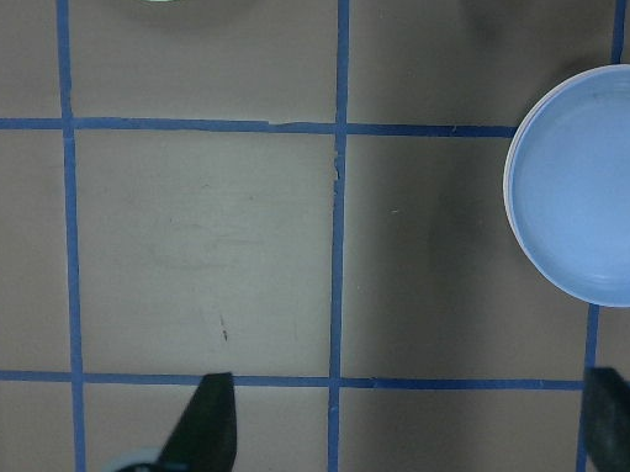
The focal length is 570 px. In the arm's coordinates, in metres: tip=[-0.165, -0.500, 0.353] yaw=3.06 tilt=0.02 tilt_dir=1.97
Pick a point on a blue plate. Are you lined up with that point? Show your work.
Blue plate: at (621, 183)
Where the gripper would land: (371, 192)
Gap right in the picture ≈ 0.226 m
Gap up in the picture ≈ 0.007 m
Picture right, in the arm's axes = (cos(yaw), sin(yaw)) = (cos(3.06), sin(3.06)) = (-0.997, 0.082)
Picture up, in the arm's axes = (-sin(yaw), cos(yaw)) = (-0.082, -0.997)
Move = gap right · picture right + gap up · picture up = 0.226 · (-0.997, 0.082) + 0.007 · (-0.082, -0.997) = (-0.226, 0.012) m
New position = tip + move = (-0.165, -0.500) + (-0.226, 0.012) = (-0.391, -0.488) m
Length of the move = √((-0.226)² + 0.012²) = 0.226 m
Lined up (within 0.02 m)? 0.226 ≥ 0.02, so no
